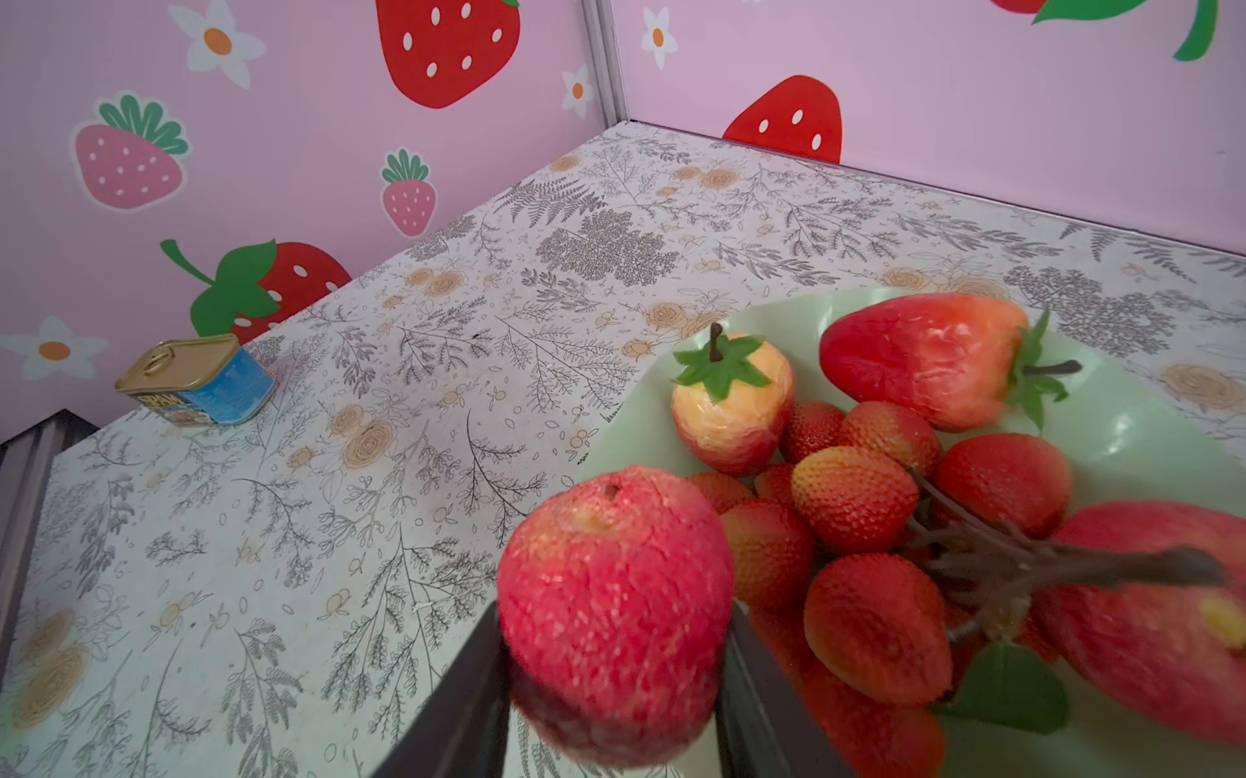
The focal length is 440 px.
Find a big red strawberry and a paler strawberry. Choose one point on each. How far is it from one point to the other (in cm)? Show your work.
Big red strawberry: at (923, 357), depth ~ 18.1 cm
Paler strawberry: at (732, 410), depth ~ 18.3 cm
Gap in the image plane ~ 8.1 cm
Depth gap = 18.3 - 18.1 = 0.2 cm
Distance = sqrt(gap in the image plane**2 + depth gap**2) = sqrt(8.1**2 + 0.2**2) = 8.1 cm
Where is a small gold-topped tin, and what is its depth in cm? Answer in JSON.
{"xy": [198, 384], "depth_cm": 34.0}
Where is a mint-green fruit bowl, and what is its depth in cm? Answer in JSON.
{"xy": [1111, 432], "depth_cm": 17.0}
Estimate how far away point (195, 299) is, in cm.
46.7
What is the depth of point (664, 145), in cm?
54.3
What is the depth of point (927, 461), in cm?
16.9
